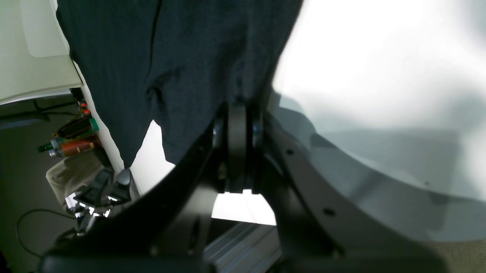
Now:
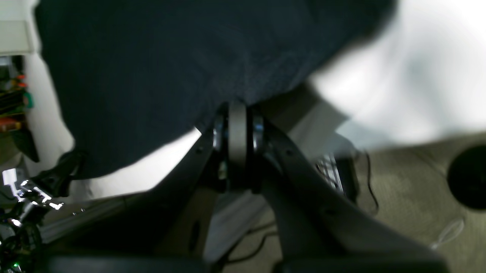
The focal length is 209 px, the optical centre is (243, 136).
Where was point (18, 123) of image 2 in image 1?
[91, 143]
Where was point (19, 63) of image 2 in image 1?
[79, 94]
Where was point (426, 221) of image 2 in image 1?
out of view
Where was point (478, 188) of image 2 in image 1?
out of view
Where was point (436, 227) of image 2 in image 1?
out of view
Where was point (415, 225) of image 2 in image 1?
out of view
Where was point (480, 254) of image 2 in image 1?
out of view
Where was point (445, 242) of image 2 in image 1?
out of view
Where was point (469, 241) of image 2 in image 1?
out of view
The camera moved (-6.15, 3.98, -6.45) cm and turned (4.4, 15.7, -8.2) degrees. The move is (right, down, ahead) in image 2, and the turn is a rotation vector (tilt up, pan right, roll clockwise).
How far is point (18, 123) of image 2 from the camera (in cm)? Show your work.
Match in image 1: (91, 143)
Lens distortion: too large to triangulate
Depth ≈ 77.1 cm
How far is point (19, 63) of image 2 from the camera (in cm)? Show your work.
Match in image 1: (79, 94)
Lens distortion: too large to triangulate
Depth ≈ 68.0 cm
